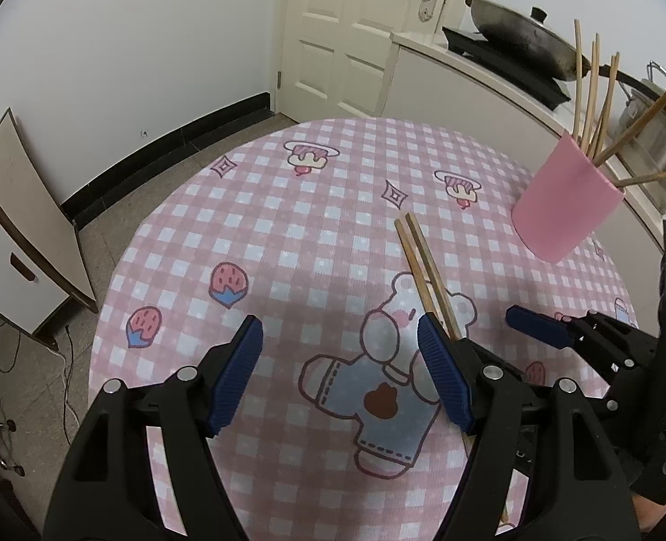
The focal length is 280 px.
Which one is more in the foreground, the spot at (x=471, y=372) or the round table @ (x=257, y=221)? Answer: The spot at (x=471, y=372).
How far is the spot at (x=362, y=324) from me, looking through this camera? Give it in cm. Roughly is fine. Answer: 17 cm.
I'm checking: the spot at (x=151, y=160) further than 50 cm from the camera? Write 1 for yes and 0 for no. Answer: 1
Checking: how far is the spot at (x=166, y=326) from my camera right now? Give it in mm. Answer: 149 mm.
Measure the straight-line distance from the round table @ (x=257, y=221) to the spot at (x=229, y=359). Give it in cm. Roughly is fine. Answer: 13 cm.
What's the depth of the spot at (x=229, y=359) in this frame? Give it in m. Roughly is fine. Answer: 0.09 m.
